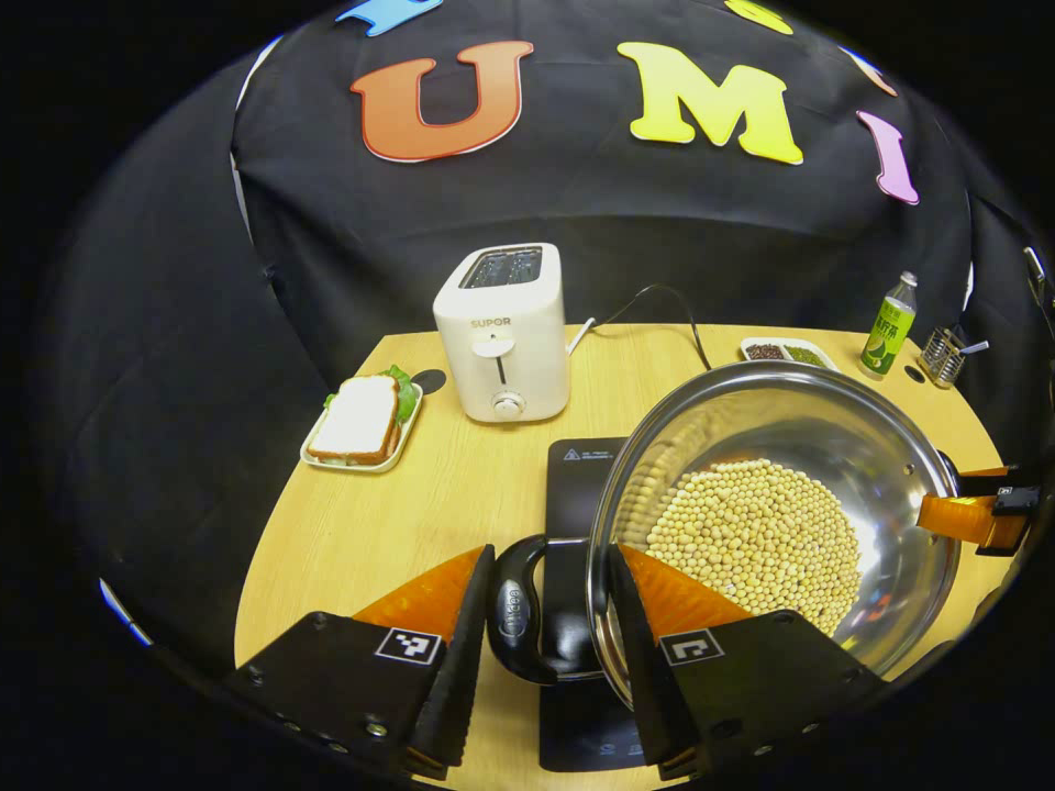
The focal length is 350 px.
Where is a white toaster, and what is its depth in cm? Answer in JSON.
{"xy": [499, 305], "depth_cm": 26.9}
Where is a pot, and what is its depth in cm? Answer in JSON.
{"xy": [777, 410], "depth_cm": 20.2}
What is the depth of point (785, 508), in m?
0.185
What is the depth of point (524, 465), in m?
0.317
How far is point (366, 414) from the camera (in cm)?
31.6
